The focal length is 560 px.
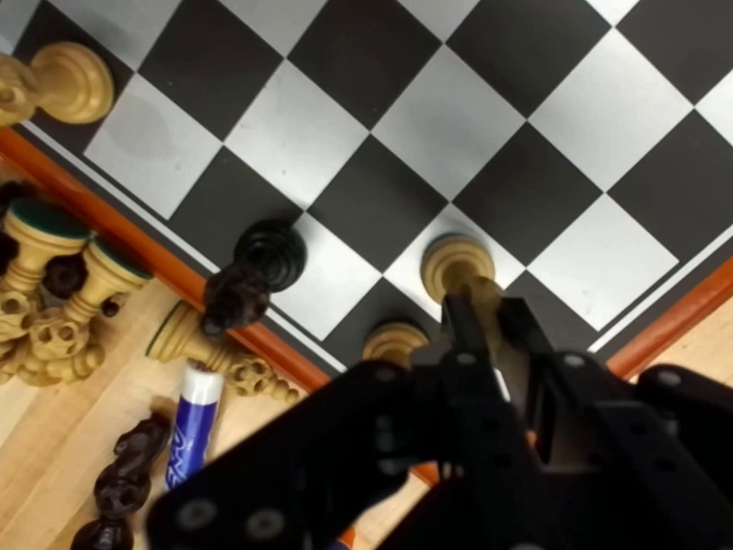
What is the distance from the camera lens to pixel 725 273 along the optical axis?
0.680ft

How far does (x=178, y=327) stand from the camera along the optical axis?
0.24m

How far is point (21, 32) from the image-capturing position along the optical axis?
0.21 metres

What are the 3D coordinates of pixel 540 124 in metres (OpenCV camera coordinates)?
(0.062, -0.053, 0.195)

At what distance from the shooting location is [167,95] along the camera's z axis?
8.26 inches

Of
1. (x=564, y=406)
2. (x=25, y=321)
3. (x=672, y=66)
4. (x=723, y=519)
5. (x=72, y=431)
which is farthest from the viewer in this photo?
(x=72, y=431)

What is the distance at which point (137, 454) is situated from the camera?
0.28 metres

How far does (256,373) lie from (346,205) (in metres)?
0.09

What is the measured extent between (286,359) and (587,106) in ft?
0.51

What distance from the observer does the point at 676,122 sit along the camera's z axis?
189mm

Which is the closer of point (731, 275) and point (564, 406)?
point (564, 406)

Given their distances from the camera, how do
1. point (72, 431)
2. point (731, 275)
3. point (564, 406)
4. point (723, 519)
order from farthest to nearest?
point (72, 431)
point (731, 275)
point (564, 406)
point (723, 519)

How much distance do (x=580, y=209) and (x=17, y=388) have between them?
279mm

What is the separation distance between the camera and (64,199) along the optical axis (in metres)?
0.23

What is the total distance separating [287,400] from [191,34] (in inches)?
6.17

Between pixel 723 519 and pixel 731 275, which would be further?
pixel 731 275

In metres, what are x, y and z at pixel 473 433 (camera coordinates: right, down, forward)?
(0.018, 0.027, 0.093)

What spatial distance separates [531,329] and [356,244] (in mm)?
92

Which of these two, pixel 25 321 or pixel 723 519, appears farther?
pixel 25 321

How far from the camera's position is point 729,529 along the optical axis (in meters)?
0.07

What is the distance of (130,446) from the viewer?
274mm

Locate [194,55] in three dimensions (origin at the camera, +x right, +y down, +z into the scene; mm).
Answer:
(-61, -79, 203)

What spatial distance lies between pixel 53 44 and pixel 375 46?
0.11 metres
